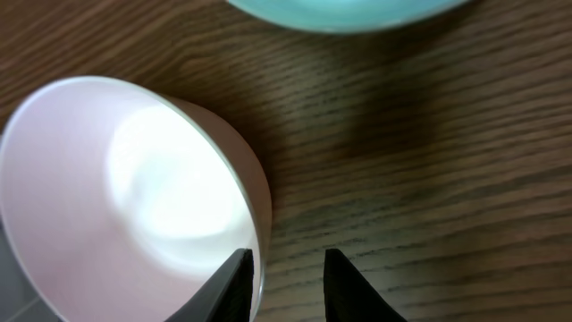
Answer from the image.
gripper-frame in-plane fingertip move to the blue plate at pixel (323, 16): 1.6cm to the right and 7.5cm up
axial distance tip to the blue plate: 5.8cm
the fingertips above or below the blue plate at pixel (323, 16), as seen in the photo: below
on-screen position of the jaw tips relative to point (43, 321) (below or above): above
